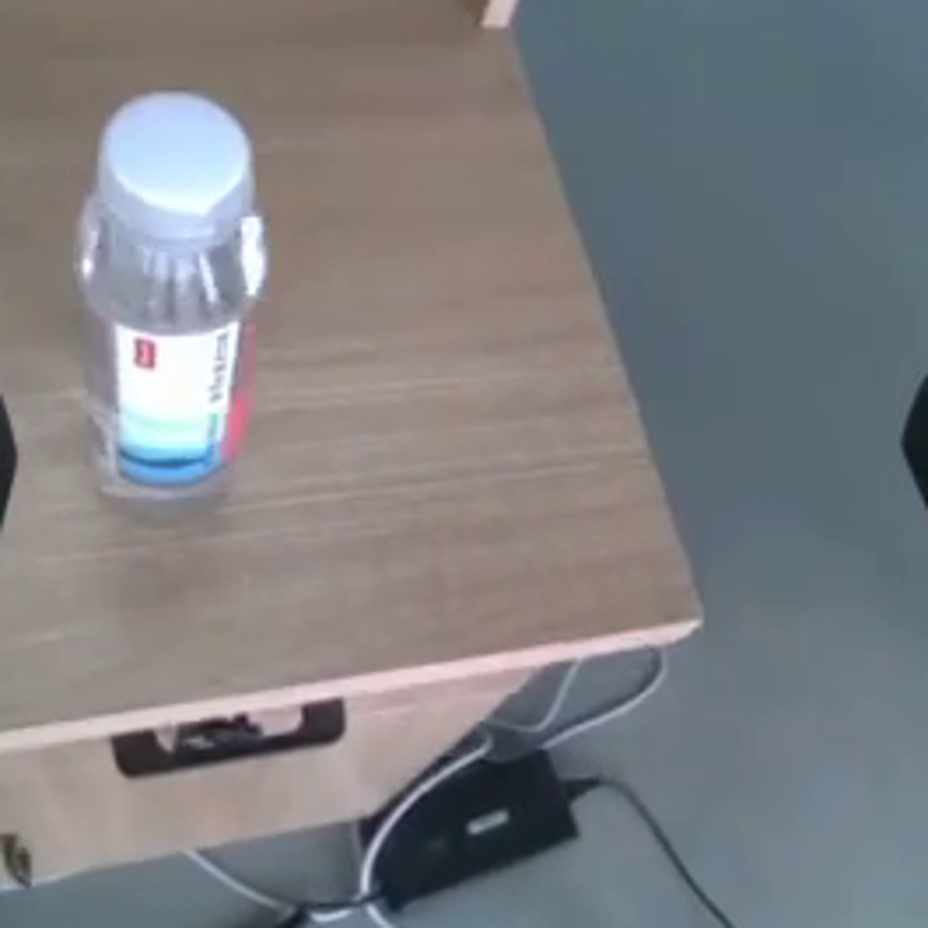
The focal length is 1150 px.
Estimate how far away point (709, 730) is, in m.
1.279
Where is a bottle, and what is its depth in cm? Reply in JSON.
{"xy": [169, 218], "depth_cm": 32.4}
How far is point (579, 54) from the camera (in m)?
1.610
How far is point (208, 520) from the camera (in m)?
0.462
